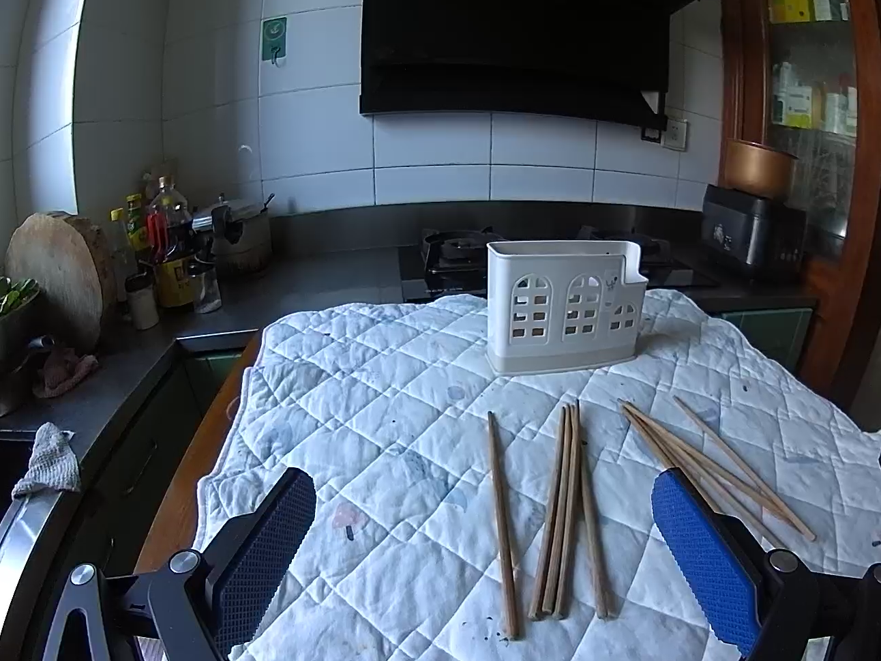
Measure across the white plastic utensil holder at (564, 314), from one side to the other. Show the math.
True size ≈ 15.7 cm
Opposite edges: (566, 241), (566, 370)
Size in the image = 370 - 241 = 129 px
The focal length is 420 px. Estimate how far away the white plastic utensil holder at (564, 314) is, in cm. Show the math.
Distance = focal length * true size / size in the image = 420 * 15.7 / 129 = 51.1 cm
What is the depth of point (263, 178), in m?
0.992
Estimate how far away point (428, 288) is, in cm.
81.4
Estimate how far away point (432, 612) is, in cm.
22.9
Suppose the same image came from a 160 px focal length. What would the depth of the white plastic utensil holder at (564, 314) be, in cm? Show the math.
Distance = focal length * true size / size in the image = 160 * 15.7 / 129 = 19.5 cm
